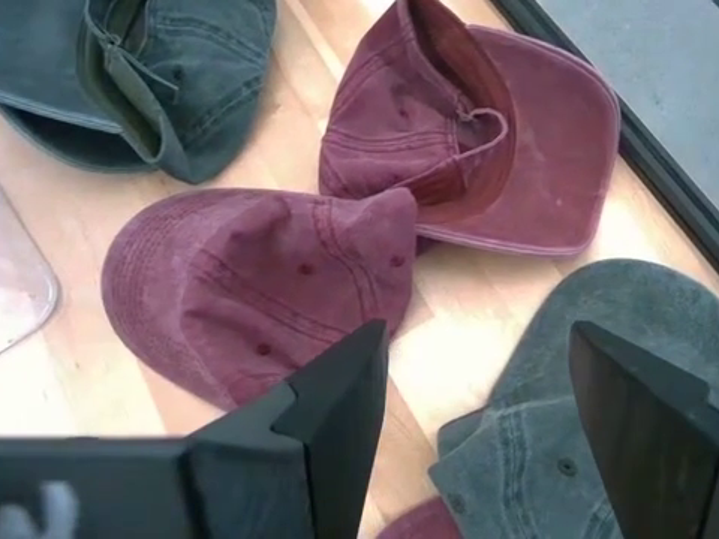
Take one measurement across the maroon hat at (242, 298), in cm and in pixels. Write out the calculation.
True size ~ 19.8 cm
Endpoints: (104, 298), (408, 298)
Size in pixels = 408 - 104 = 304 px
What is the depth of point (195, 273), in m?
0.27
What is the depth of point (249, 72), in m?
0.37
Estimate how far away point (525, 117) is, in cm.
36.0
